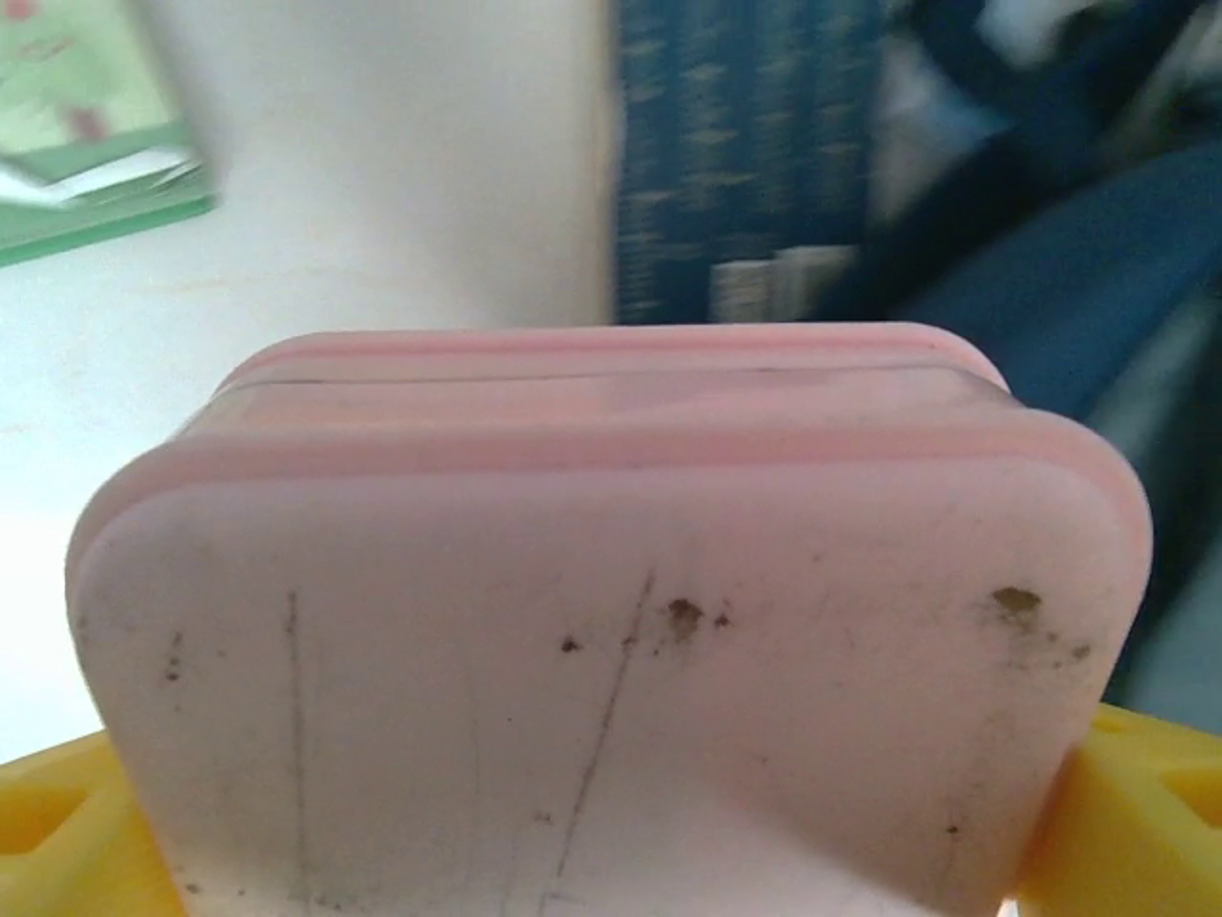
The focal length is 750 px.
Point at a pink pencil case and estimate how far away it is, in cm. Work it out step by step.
Pixel: (611, 650)
Endpoints: (71, 620), (1131, 620)
Apparent span = 1131 - 71 = 1060 px
Real span ≈ 9.1 cm
Distance from the camera = focal length · real span / apparent span = 750 · 9.1 / 1060 = 6.4 cm
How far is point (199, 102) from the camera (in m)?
0.206
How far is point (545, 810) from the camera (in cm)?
7.2
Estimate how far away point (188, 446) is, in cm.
6.1
